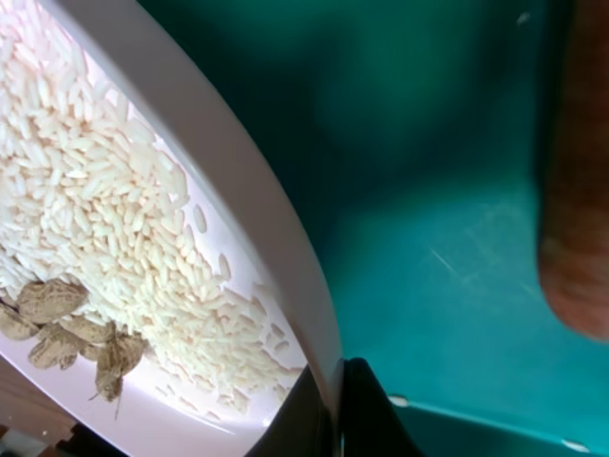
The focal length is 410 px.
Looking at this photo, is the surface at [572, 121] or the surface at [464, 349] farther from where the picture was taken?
The surface at [464, 349]
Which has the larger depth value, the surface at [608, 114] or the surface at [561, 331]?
The surface at [561, 331]
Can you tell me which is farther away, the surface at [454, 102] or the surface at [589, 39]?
The surface at [454, 102]
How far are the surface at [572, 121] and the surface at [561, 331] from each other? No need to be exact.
Approx. 7 cm
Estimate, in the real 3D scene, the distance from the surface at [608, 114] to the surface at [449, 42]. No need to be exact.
Approx. 4 cm
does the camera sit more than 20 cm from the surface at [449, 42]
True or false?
False
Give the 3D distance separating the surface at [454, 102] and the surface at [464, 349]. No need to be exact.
Approx. 8 cm
